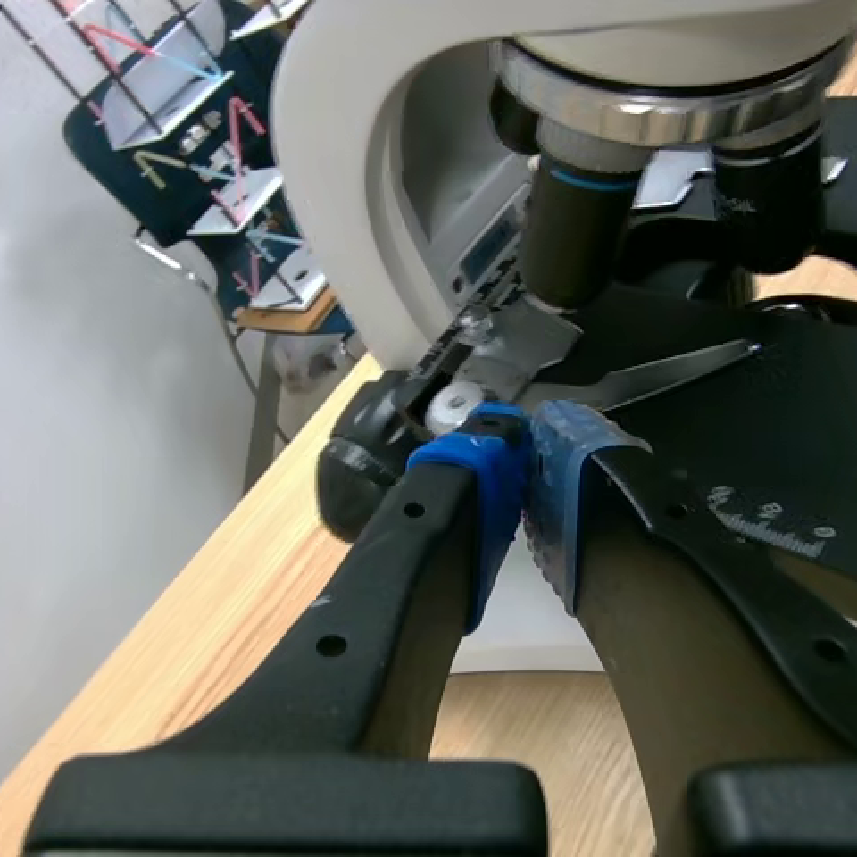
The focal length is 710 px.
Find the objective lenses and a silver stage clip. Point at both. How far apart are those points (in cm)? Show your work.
Objective lenses: pixel (575, 234), depth ≈ 14.2 cm
Silver stage clip: pixel (673, 370), depth ≈ 15.6 cm
Difference across the image ≈ 3.5 cm
Depth difference = 15.6 − 14.2 = 1.4 cm
Straight-line distance = √(difference across the image² + depth difference²) = √(3.5² + 1.4²) = 3.8 cm
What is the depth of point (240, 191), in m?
1.103
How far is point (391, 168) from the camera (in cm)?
17.4
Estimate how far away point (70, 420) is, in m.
1.168
